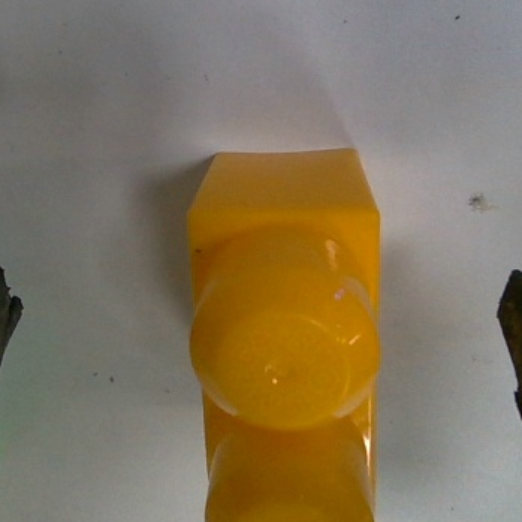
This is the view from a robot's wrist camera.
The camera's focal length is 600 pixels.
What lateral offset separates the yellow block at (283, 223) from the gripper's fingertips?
0.006 meters to the right.

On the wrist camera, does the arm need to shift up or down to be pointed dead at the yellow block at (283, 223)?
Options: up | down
up

